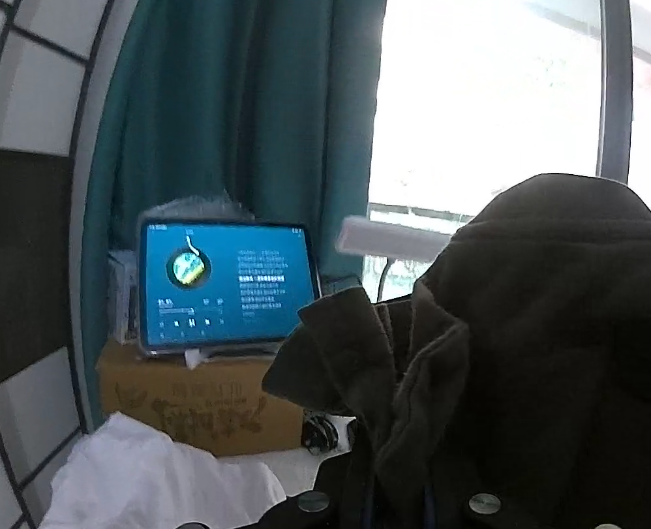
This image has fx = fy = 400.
(1) For this image, determine the depth of the spot at pixel [549, 405]. In inches, please. A rough figure will do.
Solution: Approx. 4 inches
(2) Please determine how far apart the spot at pixel [487, 460] and the spot at pixel [579, 96] are. In inches, please. A rough figure will do.
Solution: Approx. 31 inches
(3) I need the actual distance from the spot at pixel [66, 289] to the spot at pixel [289, 370], not the on-screen one. In inches, please. A rough figure will do.
Solution: Approx. 18 inches
(4) Checking: how far is the spot at pixel [225, 503] from my camera right now, in inches? A rough figure will do.
Solution: Approx. 13 inches
